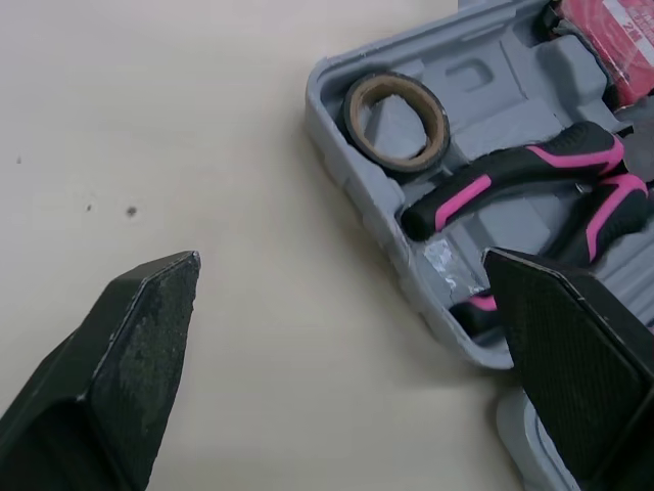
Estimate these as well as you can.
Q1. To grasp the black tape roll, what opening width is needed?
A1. 43 millimetres

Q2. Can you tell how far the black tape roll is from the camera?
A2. 153 millimetres

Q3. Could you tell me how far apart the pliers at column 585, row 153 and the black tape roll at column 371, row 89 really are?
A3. 90 millimetres

